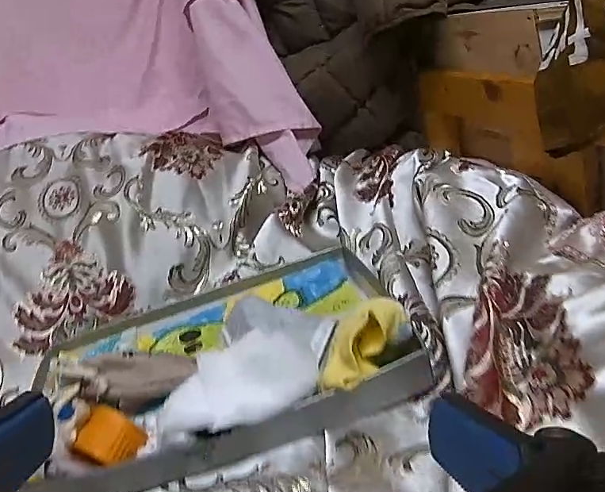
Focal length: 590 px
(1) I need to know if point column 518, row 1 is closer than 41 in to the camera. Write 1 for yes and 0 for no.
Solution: 1
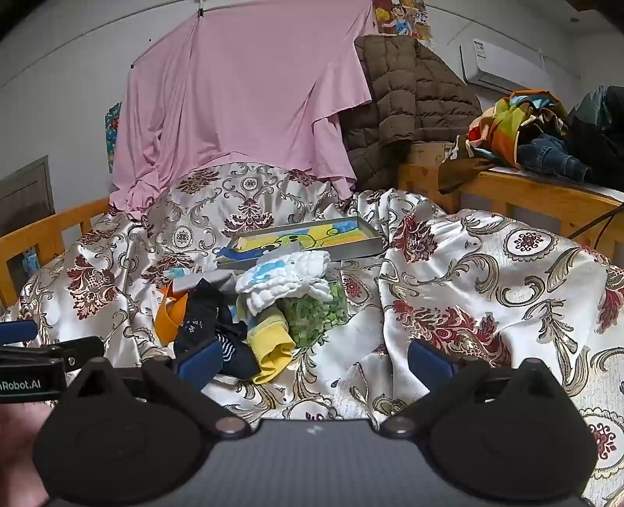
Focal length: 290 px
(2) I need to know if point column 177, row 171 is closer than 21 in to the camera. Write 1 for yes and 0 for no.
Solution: 0
